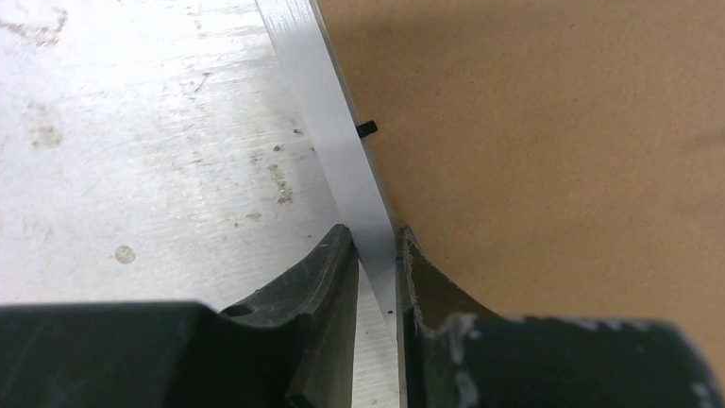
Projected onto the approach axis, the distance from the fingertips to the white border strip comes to 0.010 m.
